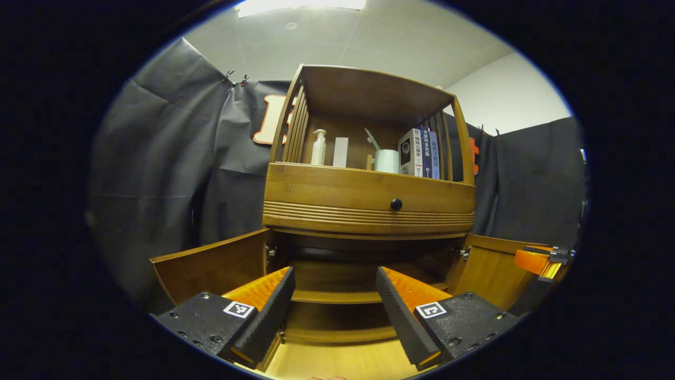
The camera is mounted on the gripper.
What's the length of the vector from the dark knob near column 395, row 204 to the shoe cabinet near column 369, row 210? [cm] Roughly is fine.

4 cm.

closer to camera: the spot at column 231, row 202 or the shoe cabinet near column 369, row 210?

The shoe cabinet near column 369, row 210.

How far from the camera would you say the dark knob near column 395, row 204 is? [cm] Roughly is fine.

23 cm.

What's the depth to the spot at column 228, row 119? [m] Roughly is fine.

0.58 m.

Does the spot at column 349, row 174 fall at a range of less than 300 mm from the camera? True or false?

True.

